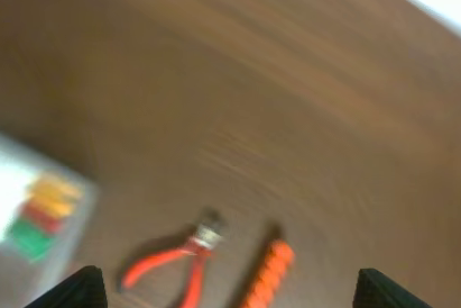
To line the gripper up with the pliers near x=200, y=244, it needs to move 2.5 cm to the left.
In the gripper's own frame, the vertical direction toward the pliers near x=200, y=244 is down.
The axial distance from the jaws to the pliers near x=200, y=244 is 19.6 cm.
